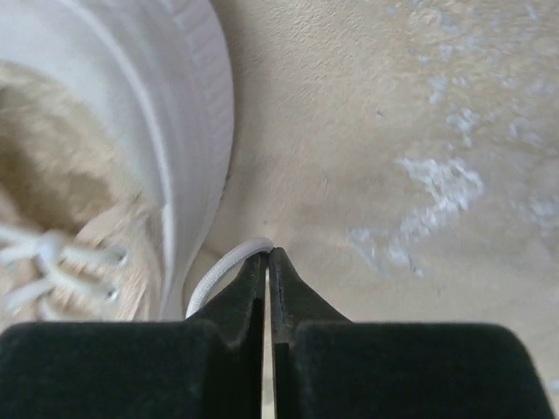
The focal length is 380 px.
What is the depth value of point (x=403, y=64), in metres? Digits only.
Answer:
0.122
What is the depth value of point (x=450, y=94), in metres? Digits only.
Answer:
0.124
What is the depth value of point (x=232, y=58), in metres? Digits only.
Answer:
0.131
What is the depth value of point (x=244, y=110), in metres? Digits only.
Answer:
0.140
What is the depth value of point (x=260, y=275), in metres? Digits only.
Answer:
0.112
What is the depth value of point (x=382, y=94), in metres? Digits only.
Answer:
0.128
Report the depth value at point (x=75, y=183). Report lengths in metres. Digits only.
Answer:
0.124
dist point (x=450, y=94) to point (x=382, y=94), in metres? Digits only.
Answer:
0.021
